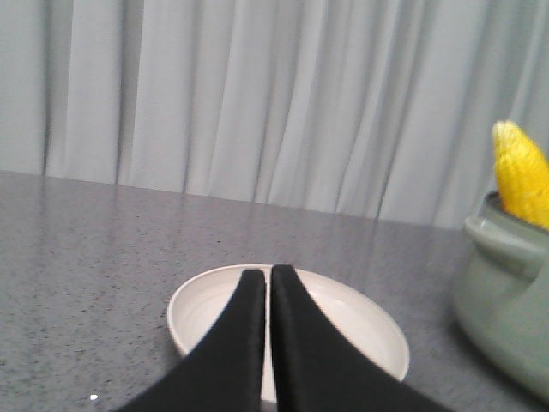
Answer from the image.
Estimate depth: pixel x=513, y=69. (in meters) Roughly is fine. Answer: Approximately 0.77 meters.
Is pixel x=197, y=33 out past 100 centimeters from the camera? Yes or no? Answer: No.
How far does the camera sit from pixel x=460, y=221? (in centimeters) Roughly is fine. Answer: Approximately 84 centimeters.
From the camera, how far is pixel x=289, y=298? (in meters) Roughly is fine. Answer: Approximately 0.10 meters.
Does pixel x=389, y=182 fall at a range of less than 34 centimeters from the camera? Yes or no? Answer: No.
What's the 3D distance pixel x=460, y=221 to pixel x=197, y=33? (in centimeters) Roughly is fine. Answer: Approximately 60 centimeters.
